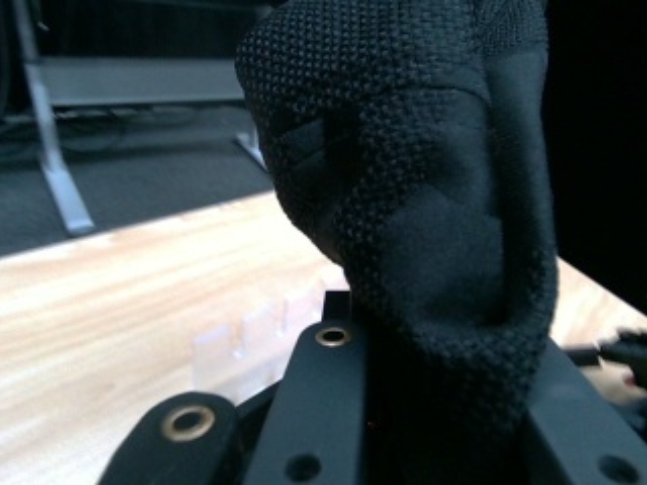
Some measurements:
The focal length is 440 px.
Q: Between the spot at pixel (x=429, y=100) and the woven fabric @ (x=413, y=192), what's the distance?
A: About 15mm
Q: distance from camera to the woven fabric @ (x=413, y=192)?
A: About 70mm
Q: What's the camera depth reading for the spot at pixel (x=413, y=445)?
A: About 72mm
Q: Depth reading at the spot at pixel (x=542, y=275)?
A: About 67mm
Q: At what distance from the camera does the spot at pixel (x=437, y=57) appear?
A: About 69mm
